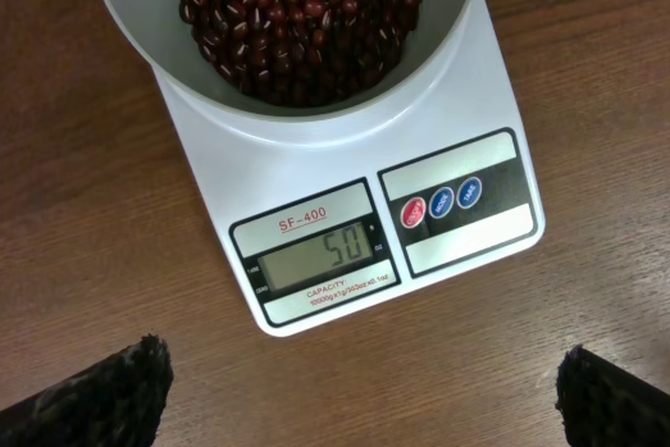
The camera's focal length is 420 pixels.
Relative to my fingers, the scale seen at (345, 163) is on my left.
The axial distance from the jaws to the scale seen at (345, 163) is eleven centimetres.
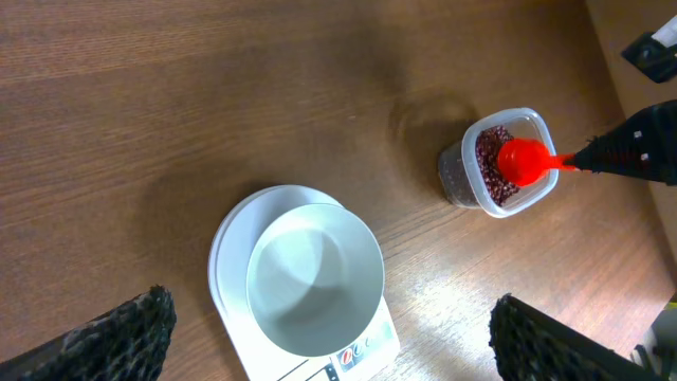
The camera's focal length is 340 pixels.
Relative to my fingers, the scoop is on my right.
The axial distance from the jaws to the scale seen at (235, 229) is eighteen centimetres.
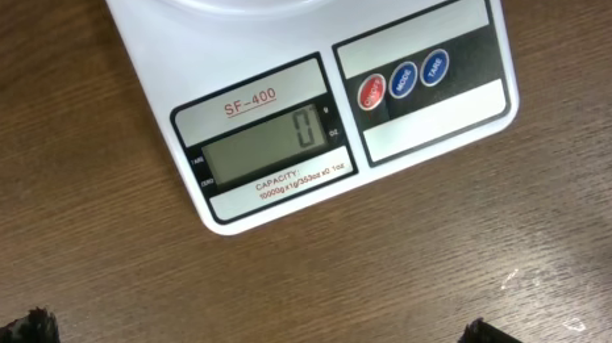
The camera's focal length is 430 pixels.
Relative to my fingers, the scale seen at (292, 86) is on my right.
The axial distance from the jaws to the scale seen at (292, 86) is eleven centimetres.
